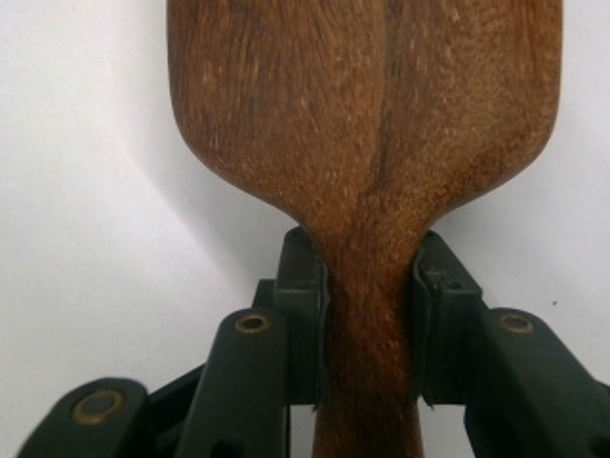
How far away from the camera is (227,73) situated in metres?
0.069

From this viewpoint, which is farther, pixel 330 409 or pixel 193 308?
pixel 193 308

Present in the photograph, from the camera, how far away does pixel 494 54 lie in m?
0.068

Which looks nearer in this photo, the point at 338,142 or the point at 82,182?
the point at 338,142

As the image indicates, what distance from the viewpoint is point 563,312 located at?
113 millimetres

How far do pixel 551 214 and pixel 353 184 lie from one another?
0.077 meters

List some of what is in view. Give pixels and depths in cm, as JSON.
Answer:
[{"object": "hairbrush", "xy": [368, 123], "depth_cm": 6.8}]

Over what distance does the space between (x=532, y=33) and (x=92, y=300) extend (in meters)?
0.120

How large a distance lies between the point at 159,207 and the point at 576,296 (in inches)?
4.73

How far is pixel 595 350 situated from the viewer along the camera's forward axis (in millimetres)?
112

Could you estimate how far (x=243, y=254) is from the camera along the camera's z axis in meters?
0.116

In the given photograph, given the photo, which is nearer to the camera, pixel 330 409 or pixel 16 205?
pixel 330 409

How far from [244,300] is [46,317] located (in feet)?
0.178

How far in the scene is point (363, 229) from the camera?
2.81 inches

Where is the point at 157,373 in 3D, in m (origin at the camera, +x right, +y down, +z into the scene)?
(-0.040, 0.039, 0.114)

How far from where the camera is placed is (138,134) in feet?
0.390

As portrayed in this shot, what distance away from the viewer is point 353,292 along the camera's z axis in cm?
7.6

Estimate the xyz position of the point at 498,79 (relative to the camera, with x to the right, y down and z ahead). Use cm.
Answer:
(3.3, -2.5, 6.8)
